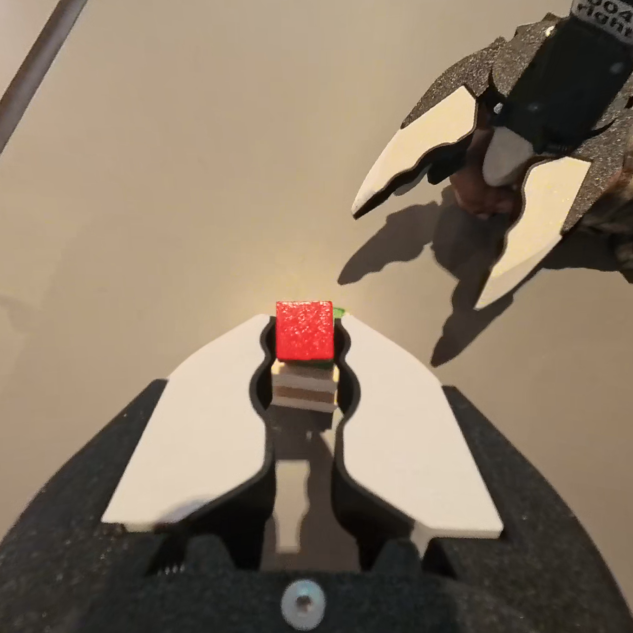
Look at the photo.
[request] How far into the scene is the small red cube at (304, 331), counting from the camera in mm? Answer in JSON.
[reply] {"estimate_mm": 127}
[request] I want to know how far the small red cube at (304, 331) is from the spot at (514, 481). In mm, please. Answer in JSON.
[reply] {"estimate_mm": 76}
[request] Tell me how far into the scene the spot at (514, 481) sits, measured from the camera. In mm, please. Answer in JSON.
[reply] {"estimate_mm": 69}
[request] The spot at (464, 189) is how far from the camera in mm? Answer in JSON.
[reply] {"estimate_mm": 286}
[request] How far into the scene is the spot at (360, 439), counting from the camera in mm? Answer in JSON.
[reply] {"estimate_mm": 77}
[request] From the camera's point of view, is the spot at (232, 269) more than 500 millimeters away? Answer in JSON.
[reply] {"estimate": false}
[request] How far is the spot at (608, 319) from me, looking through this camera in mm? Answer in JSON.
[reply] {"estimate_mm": 313}
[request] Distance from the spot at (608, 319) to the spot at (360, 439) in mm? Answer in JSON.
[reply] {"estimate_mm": 329}
